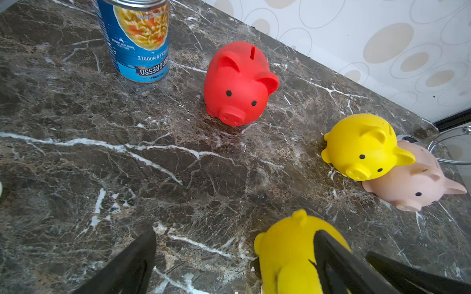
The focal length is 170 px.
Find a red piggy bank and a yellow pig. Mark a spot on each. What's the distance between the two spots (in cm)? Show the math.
Red piggy bank: pixel (241, 83), depth ≈ 20.9 cm
Yellow pig: pixel (363, 152), depth ≈ 26.4 cm
Difference in the image plane ≈ 21.6 cm
Depth difference = 26.4 - 20.9 = 5.5 cm
Straight-line distance = sqrt(difference in the image plane^2 + depth difference^2) = sqrt(21.6^2 + 5.5^2) = 22.3 cm
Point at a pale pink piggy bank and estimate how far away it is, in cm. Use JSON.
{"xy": [414, 185], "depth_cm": 27.3}
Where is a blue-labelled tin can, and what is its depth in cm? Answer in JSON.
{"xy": [133, 20], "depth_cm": 18.7}
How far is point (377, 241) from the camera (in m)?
0.30
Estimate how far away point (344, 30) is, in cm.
44.9
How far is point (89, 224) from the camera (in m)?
0.18
